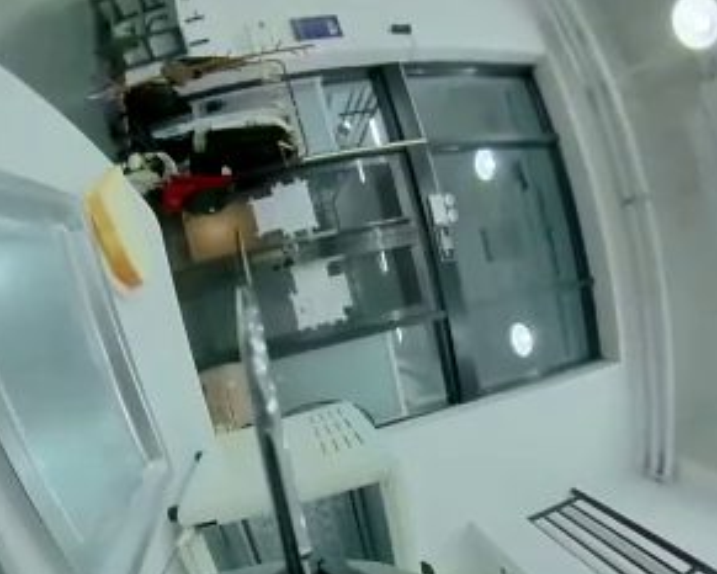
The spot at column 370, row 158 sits 3.5 m from the camera.
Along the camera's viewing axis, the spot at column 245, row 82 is 3.2 m out.
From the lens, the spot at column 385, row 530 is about 0.4 m away.
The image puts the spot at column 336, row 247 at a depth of 3.4 m.
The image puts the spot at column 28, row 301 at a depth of 0.2 m.
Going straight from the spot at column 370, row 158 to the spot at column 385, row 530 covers 3.5 m.
